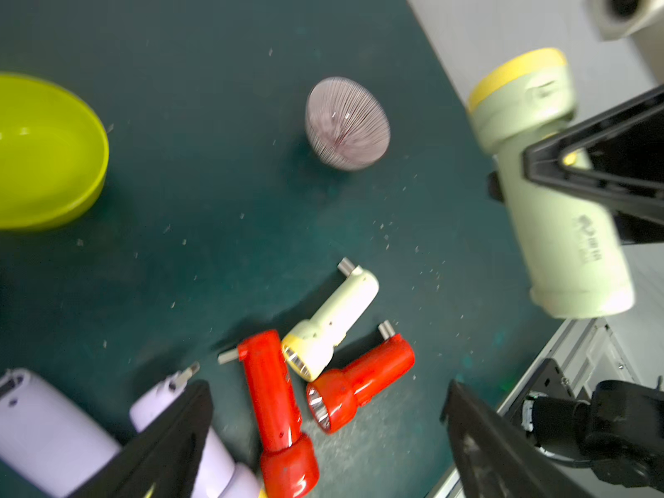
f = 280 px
> quick check: the red flashlight at <289, 467> left or right of the tool tip
Left.
> Approach-axis distance from fingertips to the red flashlight at <289, 467>, please. Roughly is fine. Spell it out.
Six centimetres.
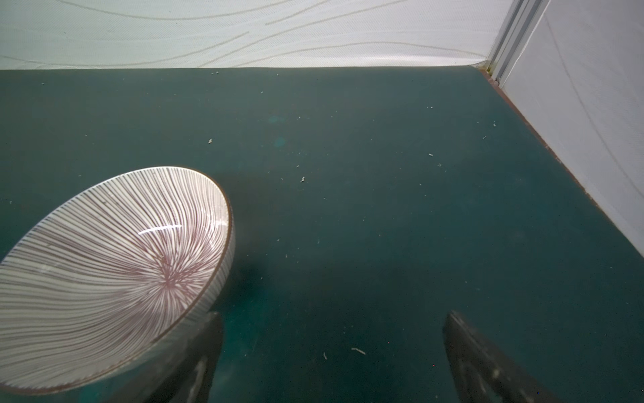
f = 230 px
> quick check: the striped bowl at <115, 273> left or right of the tool tip
Left.
> Approach-axis distance from fingertips to the striped bowl at <115, 273>, please. Roughly is fine. Spell it out.
Four centimetres.
